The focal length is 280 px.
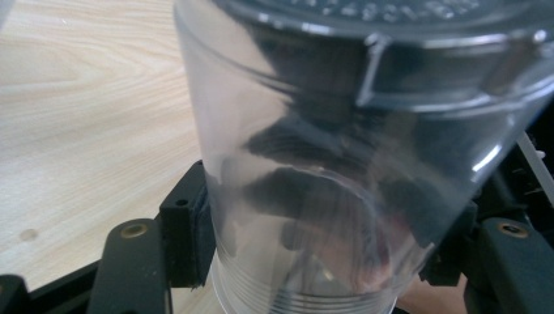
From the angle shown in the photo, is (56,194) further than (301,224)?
Yes

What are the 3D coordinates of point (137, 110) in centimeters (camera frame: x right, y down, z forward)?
(-11.3, -3.8, 22.9)

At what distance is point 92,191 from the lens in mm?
171

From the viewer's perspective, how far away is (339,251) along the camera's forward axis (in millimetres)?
74

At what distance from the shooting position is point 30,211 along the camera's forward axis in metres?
0.14

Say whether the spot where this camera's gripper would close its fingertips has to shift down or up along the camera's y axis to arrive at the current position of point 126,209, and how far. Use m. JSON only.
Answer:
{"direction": "down", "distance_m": 0.027}

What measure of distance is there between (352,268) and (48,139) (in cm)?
18.3

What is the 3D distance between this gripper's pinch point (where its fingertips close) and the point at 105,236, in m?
0.13

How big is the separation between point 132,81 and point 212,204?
20.0 cm

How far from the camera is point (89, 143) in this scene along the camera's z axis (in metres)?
0.18

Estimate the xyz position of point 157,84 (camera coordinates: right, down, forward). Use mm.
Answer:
(-111, -67, 261)

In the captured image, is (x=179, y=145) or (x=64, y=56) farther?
(x=179, y=145)

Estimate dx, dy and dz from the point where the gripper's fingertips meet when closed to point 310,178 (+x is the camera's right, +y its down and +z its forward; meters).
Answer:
(-0.001, -0.002, -0.043)

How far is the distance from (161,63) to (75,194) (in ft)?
0.53

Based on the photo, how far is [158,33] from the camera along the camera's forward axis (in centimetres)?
29.9

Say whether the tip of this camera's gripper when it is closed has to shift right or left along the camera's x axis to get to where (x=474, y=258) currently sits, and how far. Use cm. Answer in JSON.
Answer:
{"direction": "right", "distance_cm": 3.9}

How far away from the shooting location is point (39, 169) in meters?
0.15

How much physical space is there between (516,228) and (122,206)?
7.68 inches

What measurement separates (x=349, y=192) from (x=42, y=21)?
0.804 feet

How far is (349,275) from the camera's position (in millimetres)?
75

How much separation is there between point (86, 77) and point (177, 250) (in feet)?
0.63

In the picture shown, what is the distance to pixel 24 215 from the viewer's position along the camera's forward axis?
0.14m

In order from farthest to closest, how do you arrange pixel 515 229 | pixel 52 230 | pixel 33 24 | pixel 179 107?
pixel 179 107 → pixel 33 24 → pixel 52 230 → pixel 515 229

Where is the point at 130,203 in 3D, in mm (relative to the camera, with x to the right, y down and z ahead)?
(-98, 31, 187)

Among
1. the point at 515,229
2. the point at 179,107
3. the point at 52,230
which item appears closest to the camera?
the point at 515,229

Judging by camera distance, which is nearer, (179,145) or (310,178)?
(310,178)

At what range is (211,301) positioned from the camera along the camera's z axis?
0.20 m
